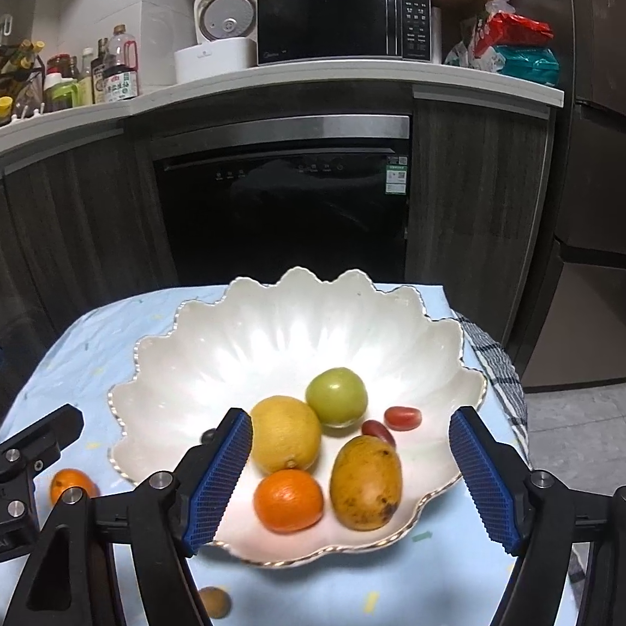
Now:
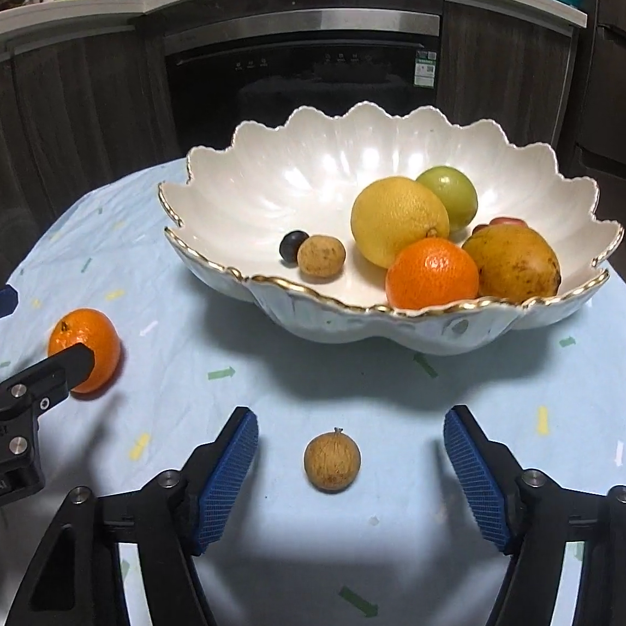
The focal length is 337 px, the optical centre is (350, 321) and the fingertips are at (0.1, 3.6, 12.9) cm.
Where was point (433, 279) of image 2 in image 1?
[281, 508]
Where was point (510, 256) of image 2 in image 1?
[345, 491]
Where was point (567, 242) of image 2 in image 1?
[432, 453]
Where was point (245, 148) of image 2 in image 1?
[187, 327]
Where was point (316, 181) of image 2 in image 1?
[251, 353]
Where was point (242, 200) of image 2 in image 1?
[183, 380]
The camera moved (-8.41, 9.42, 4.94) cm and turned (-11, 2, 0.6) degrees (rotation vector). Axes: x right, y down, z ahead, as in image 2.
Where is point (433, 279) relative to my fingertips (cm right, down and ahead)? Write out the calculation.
Same point in image 1: (281, 508)
Lens distortion: too large to triangulate
Estimated depth ~ 13.9 cm
Right of the camera = (x - centre x) * depth / focal length = (433 - 350) * 13.9 / 337 = 3.4 cm
Down from the camera = (y - centre y) * depth / focal length = (279 - 321) * 13.9 / 337 = -1.7 cm
Offset = (right, down, depth) - fingertips = (3.4, -1.7, 13.9) - (0.1, 3.6, 12.9) = (3.3, -5.3, 1.0) cm
Would the fingertips close on that exact spot? no
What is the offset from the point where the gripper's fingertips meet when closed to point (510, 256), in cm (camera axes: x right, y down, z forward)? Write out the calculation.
Same point in image 1: (345, 491)
Lens distortion: too large to triangulate
Estimated depth ~ 14.6 cm
Right of the camera ~ 7.6 cm
Down from the camera ~ -3.1 cm
Offset = (right, down, depth) - fingertips = (7.6, -3.1, 14.6) - (0.1, 3.6, 12.9) = (7.5, -6.7, 1.7) cm
Would the fingertips close on that exact spot? no
